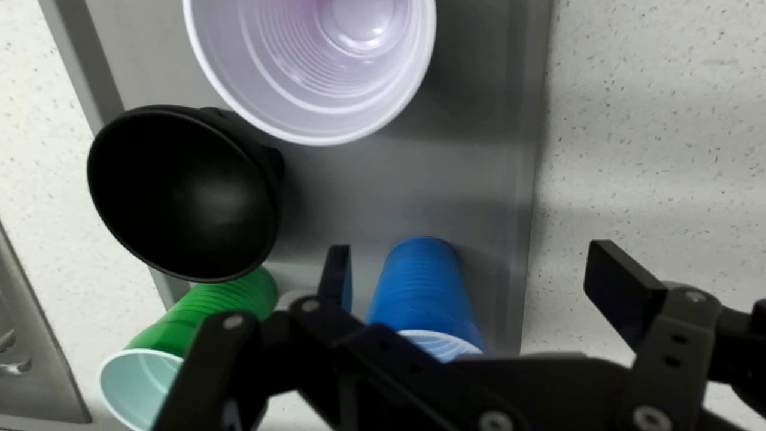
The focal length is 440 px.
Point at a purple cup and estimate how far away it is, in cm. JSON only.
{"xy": [312, 68], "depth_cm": 23.1}
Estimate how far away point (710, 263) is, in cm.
31.9
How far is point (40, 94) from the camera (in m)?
0.320
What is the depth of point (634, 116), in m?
0.276
